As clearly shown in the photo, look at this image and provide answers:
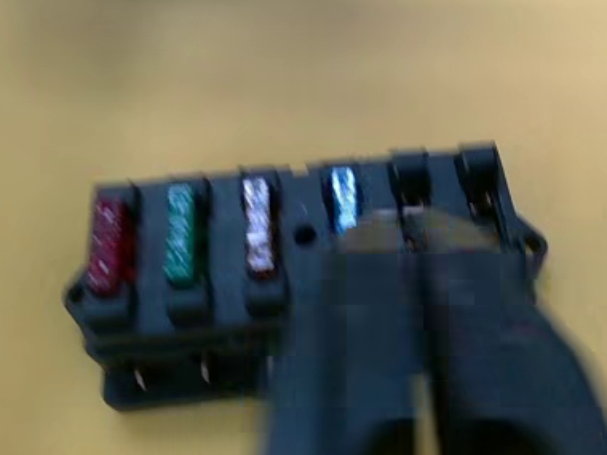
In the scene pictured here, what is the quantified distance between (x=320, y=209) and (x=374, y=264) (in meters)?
0.055

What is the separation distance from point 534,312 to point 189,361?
84mm

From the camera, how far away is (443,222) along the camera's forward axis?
3.41 inches

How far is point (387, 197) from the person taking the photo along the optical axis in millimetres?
128

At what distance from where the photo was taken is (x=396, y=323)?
66 mm

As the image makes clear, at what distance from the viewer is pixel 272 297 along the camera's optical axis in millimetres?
120

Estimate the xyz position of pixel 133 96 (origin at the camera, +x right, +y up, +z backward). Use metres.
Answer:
(-0.047, 0.036, -0.173)

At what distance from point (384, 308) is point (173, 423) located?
0.086 m

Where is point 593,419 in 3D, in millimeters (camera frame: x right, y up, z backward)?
(28, -19, -61)

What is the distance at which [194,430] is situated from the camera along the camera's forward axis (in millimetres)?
137

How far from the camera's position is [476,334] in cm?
6.6

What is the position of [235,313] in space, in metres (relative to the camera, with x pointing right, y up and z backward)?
(-0.013, -0.016, -0.123)

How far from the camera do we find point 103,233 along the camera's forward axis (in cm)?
12.9

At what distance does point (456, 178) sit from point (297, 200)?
0.034 meters

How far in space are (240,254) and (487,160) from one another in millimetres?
55

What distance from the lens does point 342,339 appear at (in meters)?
0.065

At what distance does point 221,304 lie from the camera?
0.124 metres

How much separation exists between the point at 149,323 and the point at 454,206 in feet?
0.211
